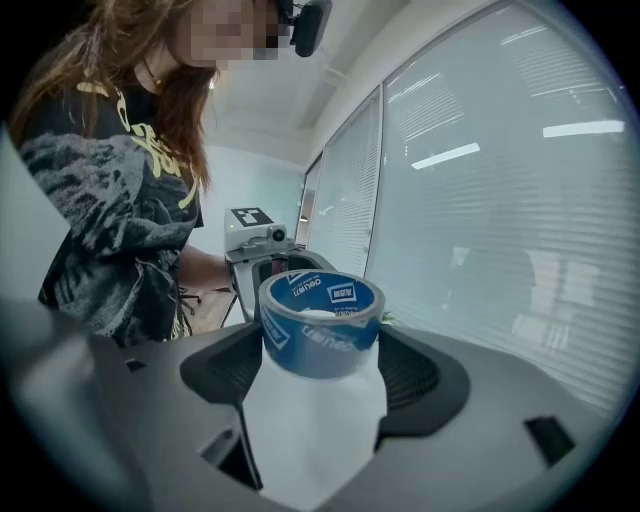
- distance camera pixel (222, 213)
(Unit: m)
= 2.351
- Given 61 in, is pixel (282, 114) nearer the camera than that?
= nope
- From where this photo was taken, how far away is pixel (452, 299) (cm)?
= 37.2
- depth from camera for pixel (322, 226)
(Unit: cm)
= 145.0
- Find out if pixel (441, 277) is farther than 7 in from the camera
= yep
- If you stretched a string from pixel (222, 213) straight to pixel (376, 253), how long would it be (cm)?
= 267.6
